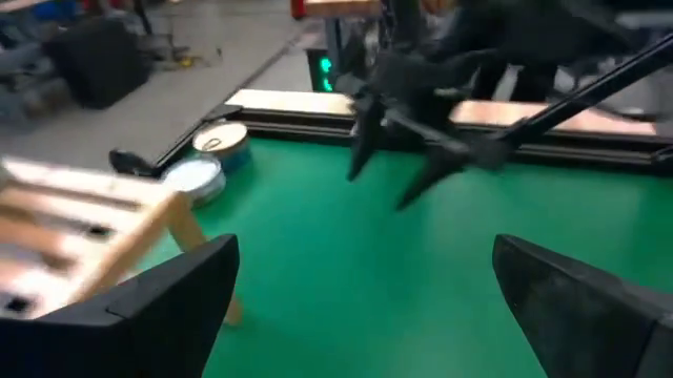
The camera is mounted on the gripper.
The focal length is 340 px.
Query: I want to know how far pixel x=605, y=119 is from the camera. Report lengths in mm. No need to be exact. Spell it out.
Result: Five hundred ten millimetres.
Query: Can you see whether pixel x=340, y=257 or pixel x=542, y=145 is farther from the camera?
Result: Pixel x=542, y=145.
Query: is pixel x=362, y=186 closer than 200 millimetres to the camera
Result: No.
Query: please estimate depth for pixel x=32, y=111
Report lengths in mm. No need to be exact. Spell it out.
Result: Two thousand nine hundred twenty-nine millimetres.
